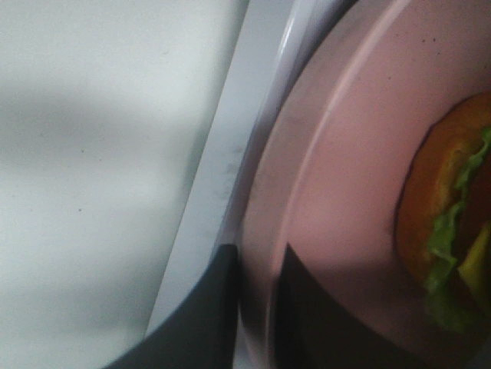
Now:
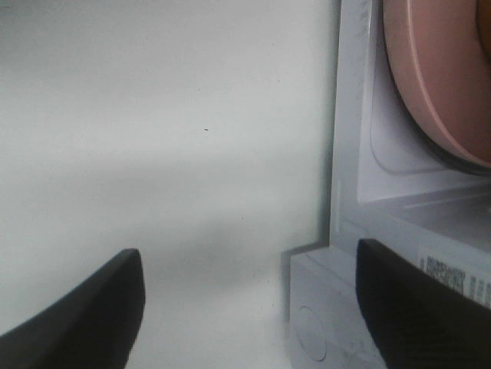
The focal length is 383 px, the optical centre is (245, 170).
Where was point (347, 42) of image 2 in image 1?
[195, 204]
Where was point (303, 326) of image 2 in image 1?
out of view
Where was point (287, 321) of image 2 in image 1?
out of view
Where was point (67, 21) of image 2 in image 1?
out of view
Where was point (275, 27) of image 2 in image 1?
[82, 139]
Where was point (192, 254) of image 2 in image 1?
out of view
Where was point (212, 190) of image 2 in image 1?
out of view
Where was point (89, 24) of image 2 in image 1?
out of view
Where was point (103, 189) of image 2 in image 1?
out of view
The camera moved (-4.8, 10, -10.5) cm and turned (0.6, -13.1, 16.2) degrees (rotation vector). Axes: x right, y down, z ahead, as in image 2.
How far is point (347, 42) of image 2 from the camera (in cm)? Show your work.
Match in image 1: (195, 204)
Lens distortion: small
With the camera's turn undone = (195, 204) rotated by (-0.6, 13.1, -16.2) degrees = (294, 208)
Parallax in y = 208 − 42 = 166 px
Pixels from centre = 208 − 170 = 38 px
Depth = (focal length × move down − pixels from centre × move ahead) ÷ parallax = (383 × 10 − 38 × (-10.5)) ÷ 166 = (3830 − (-399)) ÷ 166 = 4229 ÷ 166 = 25.5 cm
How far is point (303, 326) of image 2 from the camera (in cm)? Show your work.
Match in image 1: out of view, so can't triangulate
Estimated depth ≈ 27.9 cm
